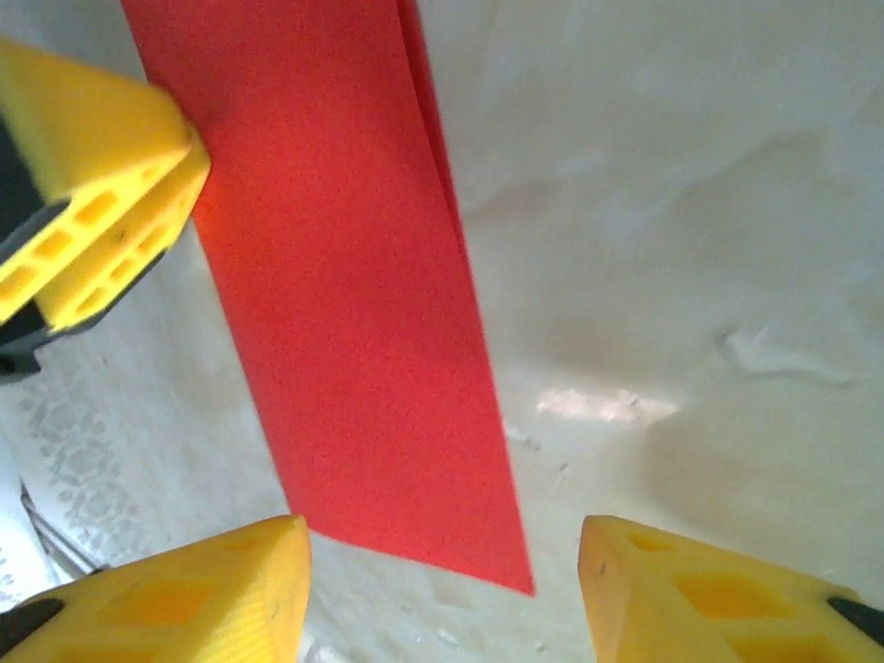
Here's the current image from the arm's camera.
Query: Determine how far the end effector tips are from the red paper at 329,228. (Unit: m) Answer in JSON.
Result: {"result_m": 0.076}
